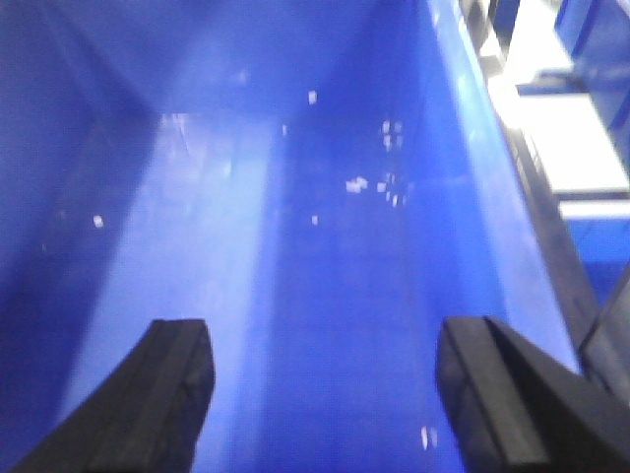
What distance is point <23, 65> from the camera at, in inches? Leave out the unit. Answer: 15.5
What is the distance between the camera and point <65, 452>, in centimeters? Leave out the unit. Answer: 7.1
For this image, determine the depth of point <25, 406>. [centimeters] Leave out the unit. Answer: 32.6
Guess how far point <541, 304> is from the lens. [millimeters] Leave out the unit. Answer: 177
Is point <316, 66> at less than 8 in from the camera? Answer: No.
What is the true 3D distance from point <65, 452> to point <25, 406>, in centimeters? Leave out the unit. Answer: 31.2
